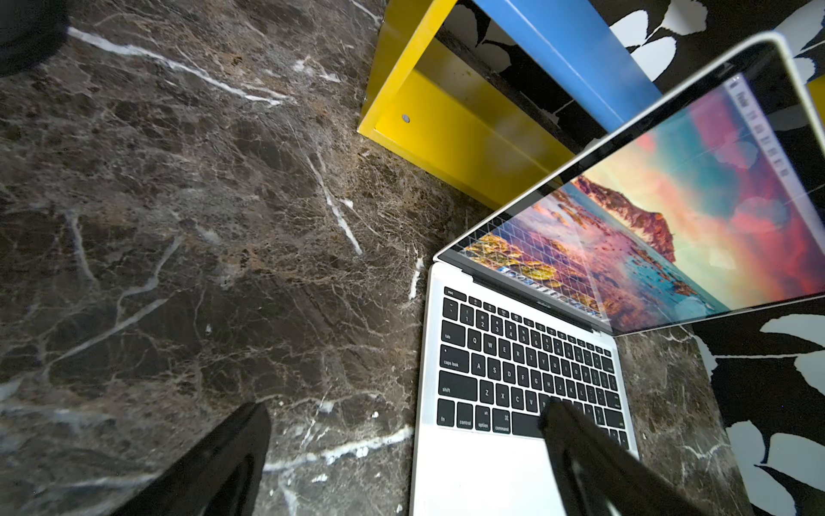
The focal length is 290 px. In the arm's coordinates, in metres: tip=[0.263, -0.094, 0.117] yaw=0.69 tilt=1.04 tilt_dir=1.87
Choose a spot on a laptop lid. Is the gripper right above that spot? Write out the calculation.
Laptop lid: at (671, 230)
Spot straight below the gripper: (310, 407)
Error right in the picture ≈ 0.186 m
Error up in the picture ≈ 0.102 m
Picture right, in the arm's axes = (cos(yaw), sin(yaw)) = (cos(0.69), sin(0.69)) = (0.771, 0.637)
Picture up, in the arm's axes = (-sin(yaw), cos(yaw)) = (-0.637, 0.771)
Move = error right × picture right + error up × picture up = 0.186 × (0.771, 0.637) + 0.102 × (-0.637, 0.771) = (0.078, 0.197) m
Target = tip + move = (0.263, -0.094) + (0.078, 0.197) = (0.341, 0.103) m
Length of the move = √(0.078² + 0.197²) = 0.212 m
Lined up (within 0.02 m)? 0.212 ≥ 0.02, so no
